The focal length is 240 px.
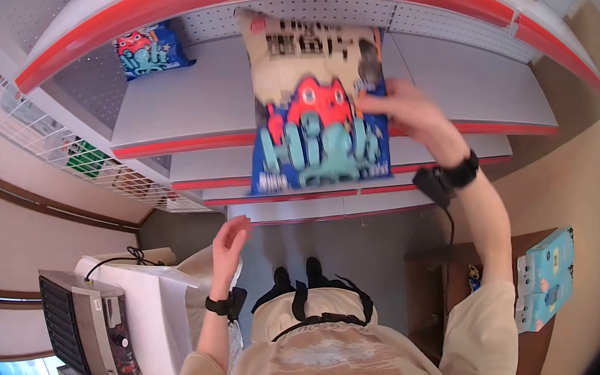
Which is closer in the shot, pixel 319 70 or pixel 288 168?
pixel 319 70

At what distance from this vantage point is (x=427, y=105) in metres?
0.24

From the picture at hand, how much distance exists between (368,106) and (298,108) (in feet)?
0.30

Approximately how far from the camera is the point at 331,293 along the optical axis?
56.1 cm

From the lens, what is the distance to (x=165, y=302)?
54.5cm

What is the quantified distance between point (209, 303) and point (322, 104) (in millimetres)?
420

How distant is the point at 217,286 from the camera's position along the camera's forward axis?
0.41 metres

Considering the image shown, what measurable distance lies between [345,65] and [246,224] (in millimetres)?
367

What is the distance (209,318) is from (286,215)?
1075 millimetres

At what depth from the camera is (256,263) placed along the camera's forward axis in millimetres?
1417

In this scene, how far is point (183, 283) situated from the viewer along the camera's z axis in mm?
603

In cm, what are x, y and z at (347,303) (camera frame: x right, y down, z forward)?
(11.6, 28.3, 52.0)

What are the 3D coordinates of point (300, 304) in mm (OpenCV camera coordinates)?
(2, 268, 494)

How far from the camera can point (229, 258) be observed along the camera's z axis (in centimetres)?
42.1

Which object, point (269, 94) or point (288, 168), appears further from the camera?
point (288, 168)

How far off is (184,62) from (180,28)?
0.392 ft

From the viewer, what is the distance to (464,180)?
0.26 metres

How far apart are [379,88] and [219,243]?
0.39 m

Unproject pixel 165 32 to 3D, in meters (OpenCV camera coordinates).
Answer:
(-0.276, -0.314, 0.347)

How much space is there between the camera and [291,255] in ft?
4.77
